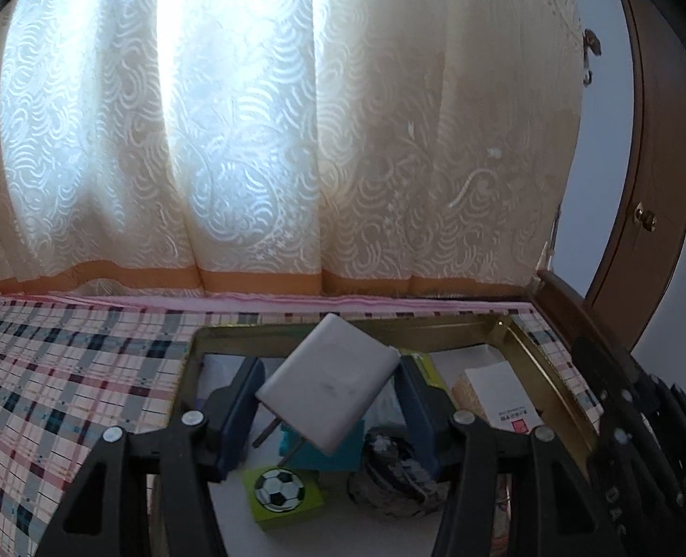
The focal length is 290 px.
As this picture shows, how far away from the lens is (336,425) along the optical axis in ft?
0.297

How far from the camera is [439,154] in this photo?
0.253 m

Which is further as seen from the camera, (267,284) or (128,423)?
(267,284)

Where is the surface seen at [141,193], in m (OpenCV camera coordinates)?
(-0.198, -0.087, 0.225)

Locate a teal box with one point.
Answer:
(332, 457)

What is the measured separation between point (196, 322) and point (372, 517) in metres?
0.243

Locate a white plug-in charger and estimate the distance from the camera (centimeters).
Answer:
(332,372), 10.3 centimeters

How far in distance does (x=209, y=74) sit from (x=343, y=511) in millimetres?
341

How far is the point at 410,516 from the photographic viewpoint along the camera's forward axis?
0.122m

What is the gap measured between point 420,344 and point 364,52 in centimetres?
27.3

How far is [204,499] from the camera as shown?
0.146 feet

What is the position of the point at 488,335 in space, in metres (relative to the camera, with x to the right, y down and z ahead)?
(0.147, 0.056, 0.259)

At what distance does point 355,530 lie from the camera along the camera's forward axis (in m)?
0.123

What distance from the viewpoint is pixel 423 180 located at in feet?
0.879

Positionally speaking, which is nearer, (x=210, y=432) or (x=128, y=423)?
(x=210, y=432)

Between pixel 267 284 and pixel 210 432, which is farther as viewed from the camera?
pixel 267 284

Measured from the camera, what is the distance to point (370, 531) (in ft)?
0.400

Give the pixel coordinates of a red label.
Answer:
[519,426]

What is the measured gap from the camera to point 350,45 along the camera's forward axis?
0.201 m

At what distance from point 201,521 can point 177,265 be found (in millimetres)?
303

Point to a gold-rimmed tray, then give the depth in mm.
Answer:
[539,358], 208 mm
